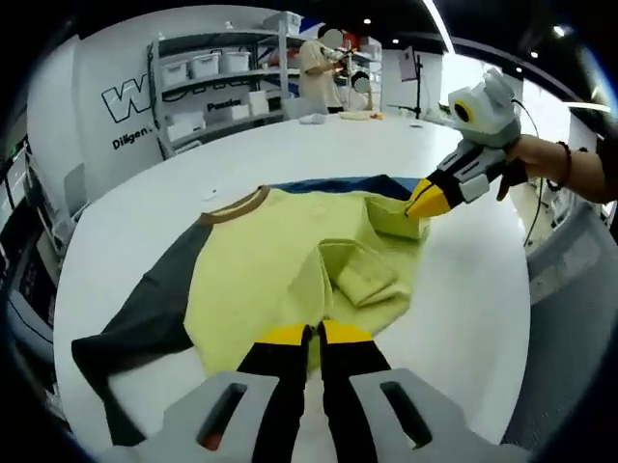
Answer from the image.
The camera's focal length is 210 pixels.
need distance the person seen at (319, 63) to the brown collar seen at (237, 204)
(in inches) roughly 63.5 in
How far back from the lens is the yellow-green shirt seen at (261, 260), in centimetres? roughly 23.5 cm
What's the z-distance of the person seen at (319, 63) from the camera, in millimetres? roughly 1251 mm
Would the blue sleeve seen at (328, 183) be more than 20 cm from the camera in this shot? yes
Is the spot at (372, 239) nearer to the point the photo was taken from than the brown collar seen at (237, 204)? yes
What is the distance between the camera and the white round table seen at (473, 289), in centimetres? roughly 18.2 cm
